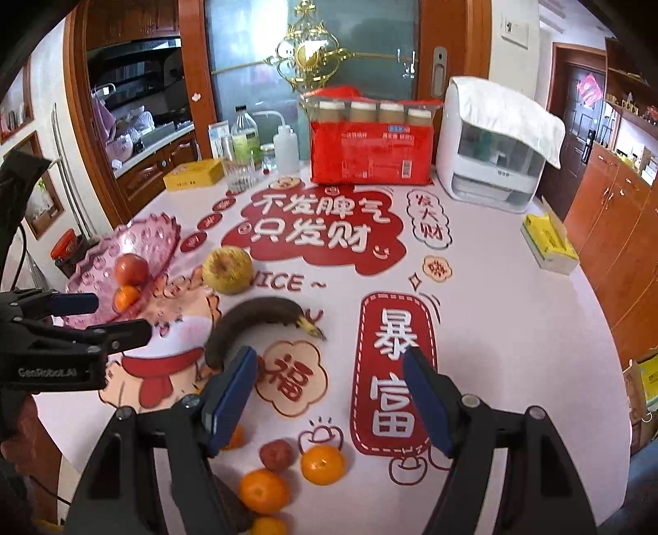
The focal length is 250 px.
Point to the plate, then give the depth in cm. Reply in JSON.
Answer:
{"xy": [156, 243], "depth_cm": 38.6}

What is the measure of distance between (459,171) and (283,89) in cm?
53.8

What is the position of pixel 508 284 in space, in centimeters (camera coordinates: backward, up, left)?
(-34.5, -0.1, -30.0)

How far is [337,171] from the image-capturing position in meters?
0.527

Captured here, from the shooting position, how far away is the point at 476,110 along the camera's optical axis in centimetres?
33.6

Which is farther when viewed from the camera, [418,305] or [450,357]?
[418,305]

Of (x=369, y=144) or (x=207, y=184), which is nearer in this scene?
(x=369, y=144)

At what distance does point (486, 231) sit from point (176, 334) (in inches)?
22.91

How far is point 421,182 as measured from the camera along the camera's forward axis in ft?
1.806

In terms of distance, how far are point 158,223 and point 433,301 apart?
489 mm

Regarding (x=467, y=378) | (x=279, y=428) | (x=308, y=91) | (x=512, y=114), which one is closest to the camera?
(x=279, y=428)

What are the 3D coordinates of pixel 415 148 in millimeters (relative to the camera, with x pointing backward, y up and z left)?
(-488, 306, -194)

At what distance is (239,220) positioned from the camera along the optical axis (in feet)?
1.545

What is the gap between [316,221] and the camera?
457 millimetres

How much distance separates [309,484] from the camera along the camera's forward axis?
0.599ft

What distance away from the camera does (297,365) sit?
0.890 ft

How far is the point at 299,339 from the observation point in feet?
0.967

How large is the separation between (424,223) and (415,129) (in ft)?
0.736
